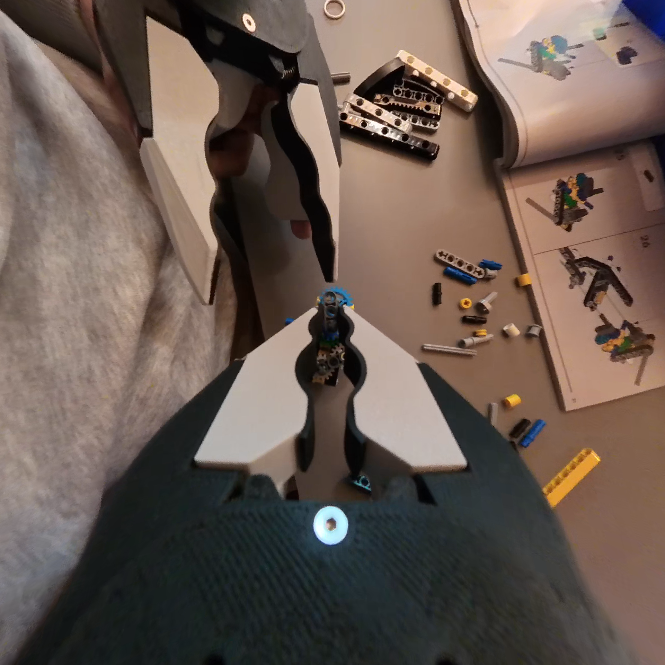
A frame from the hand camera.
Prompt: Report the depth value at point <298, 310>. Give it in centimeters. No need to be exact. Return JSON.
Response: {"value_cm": 20}

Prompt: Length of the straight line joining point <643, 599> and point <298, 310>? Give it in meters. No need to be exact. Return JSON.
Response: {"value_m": 0.33}

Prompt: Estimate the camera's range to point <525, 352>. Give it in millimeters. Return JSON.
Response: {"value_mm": 210}

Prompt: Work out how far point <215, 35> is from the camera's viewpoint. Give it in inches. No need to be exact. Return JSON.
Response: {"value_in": 4}

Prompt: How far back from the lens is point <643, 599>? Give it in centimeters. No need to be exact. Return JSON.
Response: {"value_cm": 20}

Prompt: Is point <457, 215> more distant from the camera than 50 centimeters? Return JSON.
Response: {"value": false}

